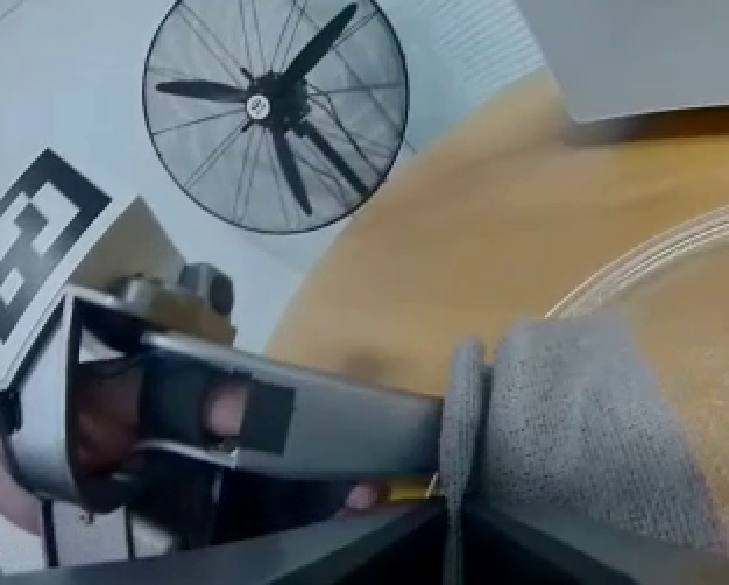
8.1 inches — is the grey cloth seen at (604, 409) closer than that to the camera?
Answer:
yes
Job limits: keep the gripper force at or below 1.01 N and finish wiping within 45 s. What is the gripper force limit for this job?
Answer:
The gripper force limit is 1.01 N.
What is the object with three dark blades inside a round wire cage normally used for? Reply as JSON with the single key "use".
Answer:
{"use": "moving air to cool a room"}
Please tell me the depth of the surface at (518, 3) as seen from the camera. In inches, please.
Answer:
Somewhere near 7.0 inches.
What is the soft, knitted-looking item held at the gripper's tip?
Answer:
A grey cloth.
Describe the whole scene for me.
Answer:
A hand-held gripper is pinching a piece of fabric over a tan, wood-coloured surface, beside a clear curved rim. Another hand-held device with a black-and-white square marker is at the left, with part of a hand visible inside it. A black fan stands against a pale background near the top.
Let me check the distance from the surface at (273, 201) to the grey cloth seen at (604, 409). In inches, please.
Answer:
It's about 42.6 inches.
